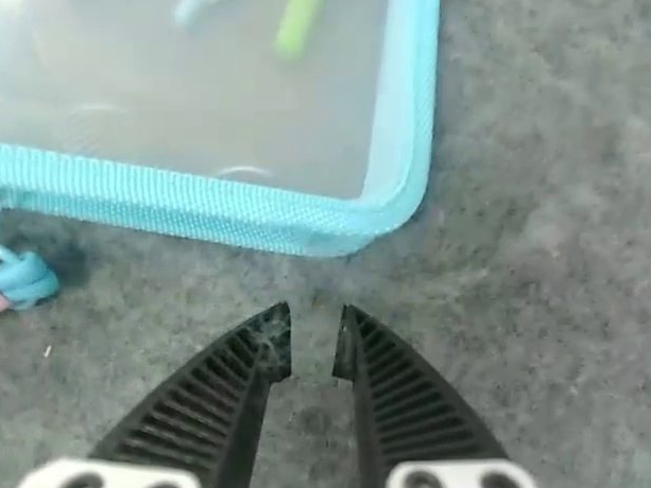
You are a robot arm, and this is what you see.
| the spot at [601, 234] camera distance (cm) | 16.6 |
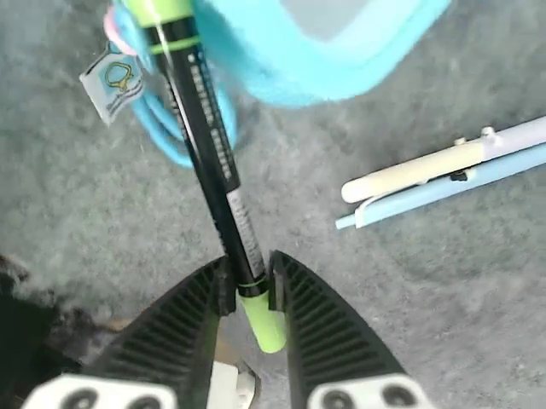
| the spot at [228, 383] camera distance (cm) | 25.3 |
